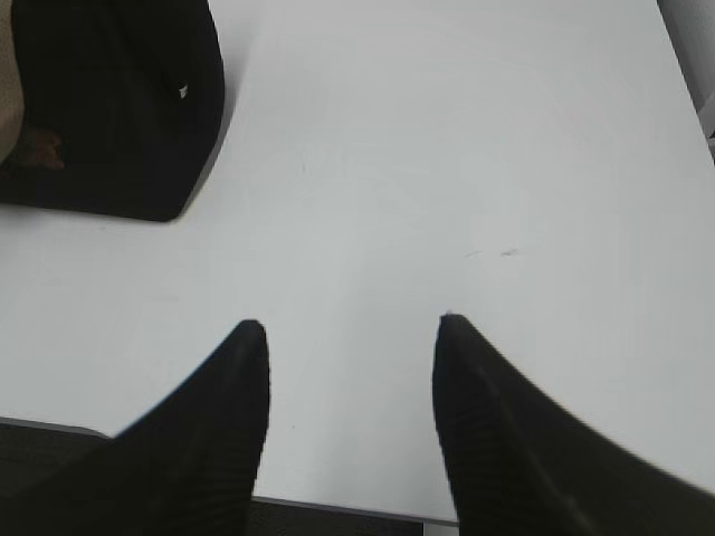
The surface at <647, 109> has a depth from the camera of 0.484 m.
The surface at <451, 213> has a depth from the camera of 0.416 m.
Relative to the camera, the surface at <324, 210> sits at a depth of 0.413 m.
